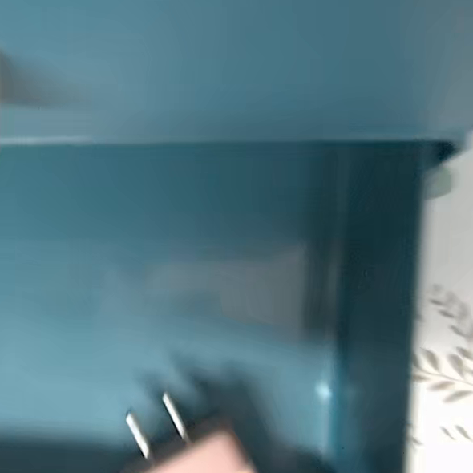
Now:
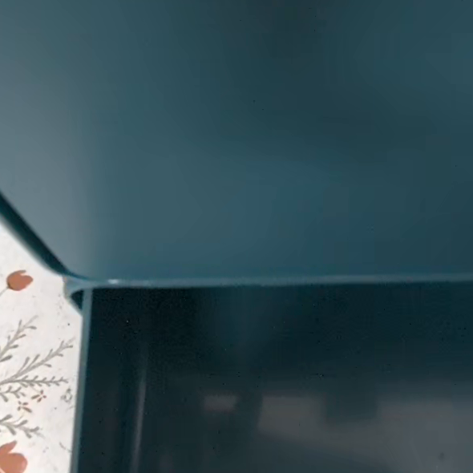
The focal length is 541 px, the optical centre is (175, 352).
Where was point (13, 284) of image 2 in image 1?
out of view
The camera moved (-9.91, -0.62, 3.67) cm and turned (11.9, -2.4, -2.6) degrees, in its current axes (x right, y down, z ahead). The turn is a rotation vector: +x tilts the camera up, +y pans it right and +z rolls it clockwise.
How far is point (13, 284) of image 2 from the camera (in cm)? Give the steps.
Same point in image 1: out of view, so can't triangulate
Estimated depth ≈ 18.0 cm
